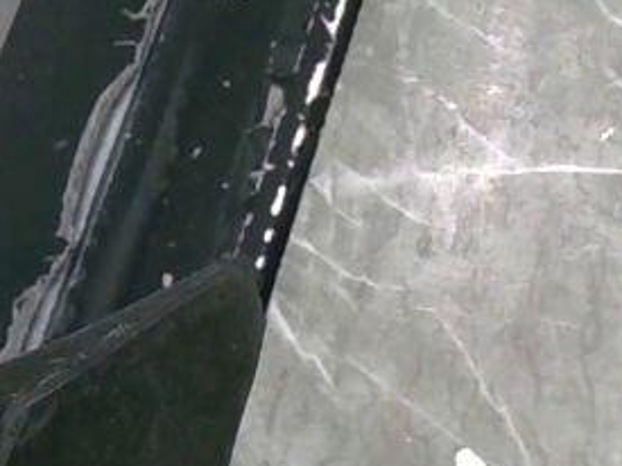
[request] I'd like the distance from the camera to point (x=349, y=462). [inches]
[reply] 11.3 inches
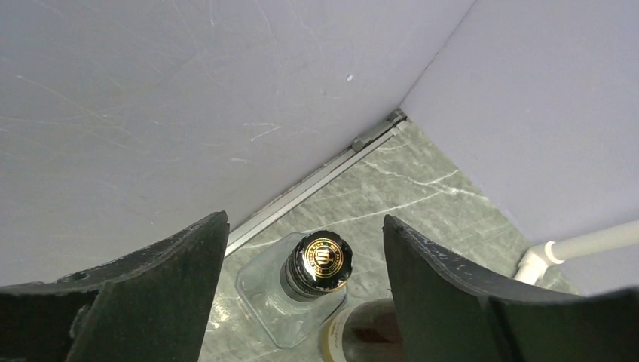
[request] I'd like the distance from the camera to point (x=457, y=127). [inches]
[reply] 21.0 inches
